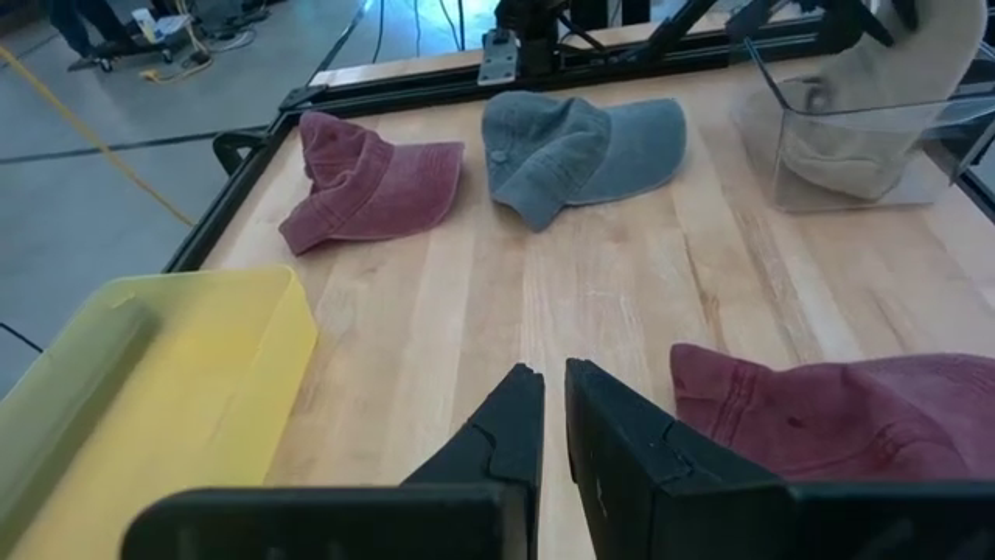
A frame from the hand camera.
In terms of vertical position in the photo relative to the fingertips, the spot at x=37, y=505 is further down.
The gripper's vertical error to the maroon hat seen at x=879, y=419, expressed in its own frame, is 3.6 in down.
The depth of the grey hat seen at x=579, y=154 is 18.5 in.
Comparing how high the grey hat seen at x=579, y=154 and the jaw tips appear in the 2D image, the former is higher.
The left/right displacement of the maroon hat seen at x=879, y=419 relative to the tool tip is 7.0 in right.
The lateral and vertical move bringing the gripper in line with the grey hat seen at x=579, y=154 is 2.4 in right and 0.4 in up.
